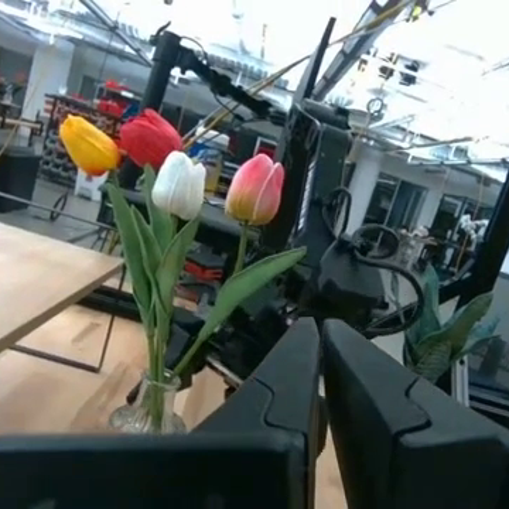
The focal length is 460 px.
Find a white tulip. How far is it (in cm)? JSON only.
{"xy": [177, 192], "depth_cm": 33.7}
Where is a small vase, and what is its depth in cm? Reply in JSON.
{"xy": [149, 416], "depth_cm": 35.7}
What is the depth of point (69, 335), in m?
0.638
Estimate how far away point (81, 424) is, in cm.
46.3
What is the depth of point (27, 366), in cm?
53.0
